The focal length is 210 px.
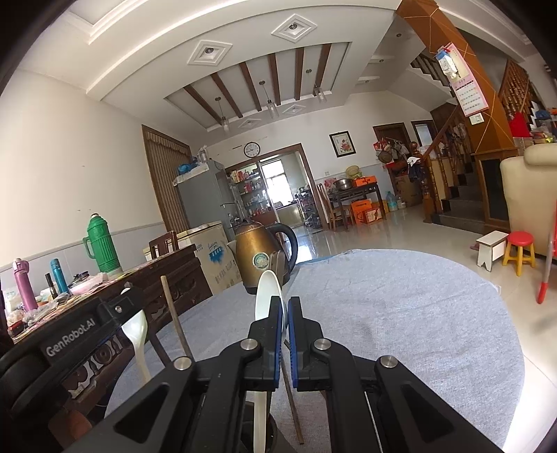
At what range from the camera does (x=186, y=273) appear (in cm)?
88.4

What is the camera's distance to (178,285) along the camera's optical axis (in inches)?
31.54

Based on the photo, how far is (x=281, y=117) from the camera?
4172 millimetres

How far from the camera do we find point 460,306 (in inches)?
10.24

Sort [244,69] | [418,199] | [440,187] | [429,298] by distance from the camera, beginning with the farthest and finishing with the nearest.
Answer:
[418,199]
[440,187]
[244,69]
[429,298]

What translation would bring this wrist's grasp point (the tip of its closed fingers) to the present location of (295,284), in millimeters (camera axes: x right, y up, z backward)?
(39, -80, -503)

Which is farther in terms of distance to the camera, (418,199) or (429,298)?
(418,199)

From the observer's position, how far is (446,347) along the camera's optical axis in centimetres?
20.5

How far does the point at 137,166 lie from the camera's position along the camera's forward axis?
2040mm

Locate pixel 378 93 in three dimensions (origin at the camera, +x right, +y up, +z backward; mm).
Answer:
(2403, 3818, -3961)

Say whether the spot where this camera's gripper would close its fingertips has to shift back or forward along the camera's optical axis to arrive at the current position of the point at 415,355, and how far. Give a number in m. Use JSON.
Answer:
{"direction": "forward", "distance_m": 0.093}

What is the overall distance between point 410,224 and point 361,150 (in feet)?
7.883

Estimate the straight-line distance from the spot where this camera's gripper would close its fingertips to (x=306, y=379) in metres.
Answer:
0.063

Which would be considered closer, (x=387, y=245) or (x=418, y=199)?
(x=387, y=245)

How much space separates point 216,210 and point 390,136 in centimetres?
441.4

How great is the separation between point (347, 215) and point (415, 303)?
14.016ft

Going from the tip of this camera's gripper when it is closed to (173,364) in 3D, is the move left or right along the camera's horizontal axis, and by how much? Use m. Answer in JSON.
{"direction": "left", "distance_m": 0.043}

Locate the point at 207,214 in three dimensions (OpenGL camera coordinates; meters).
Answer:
(-1.103, 0.461, -2.992)

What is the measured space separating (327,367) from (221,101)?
12.618 ft

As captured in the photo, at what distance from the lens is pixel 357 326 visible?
0.343 meters

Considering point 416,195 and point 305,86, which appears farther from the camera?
point 416,195

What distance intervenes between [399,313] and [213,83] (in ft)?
10.812

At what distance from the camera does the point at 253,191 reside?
15.700ft

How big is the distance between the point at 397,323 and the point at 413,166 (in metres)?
2.972

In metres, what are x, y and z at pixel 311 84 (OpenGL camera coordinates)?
(0.524, 2.947, -3.074)

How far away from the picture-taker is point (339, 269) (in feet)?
2.067

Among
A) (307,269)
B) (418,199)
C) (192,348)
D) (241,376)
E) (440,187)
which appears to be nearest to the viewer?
(241,376)
